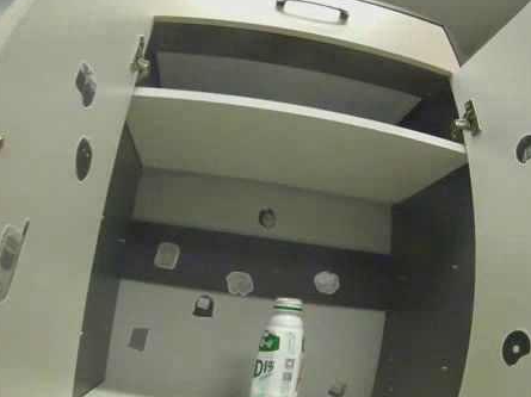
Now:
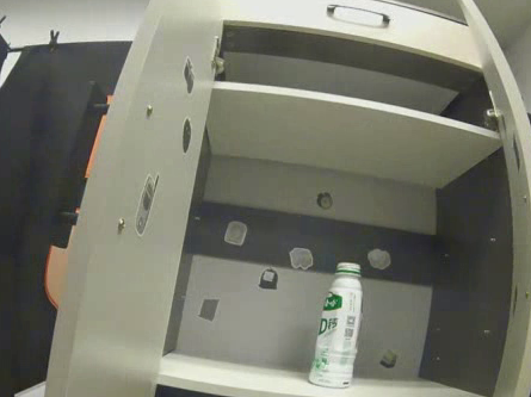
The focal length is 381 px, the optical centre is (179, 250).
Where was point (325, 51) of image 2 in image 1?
[274, 52]
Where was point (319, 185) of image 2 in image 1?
[262, 201]
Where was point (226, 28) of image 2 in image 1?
[157, 24]
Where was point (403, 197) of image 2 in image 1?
[356, 214]
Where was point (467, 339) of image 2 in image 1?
[422, 372]
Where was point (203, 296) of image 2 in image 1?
[132, 324]
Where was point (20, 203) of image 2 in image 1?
out of view
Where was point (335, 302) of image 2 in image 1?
[272, 342]
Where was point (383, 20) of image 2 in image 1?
[341, 16]
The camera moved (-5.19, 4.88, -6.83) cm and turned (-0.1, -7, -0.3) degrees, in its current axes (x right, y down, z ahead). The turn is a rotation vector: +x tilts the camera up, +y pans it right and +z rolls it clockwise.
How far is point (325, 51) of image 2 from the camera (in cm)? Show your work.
In image 1: (274, 52)
Lens distortion: too large to triangulate
Estimated depth ≈ 56.4 cm
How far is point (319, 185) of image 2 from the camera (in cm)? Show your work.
In image 1: (262, 201)
Lens distortion: too large to triangulate
Estimated depth ≈ 74.7 cm
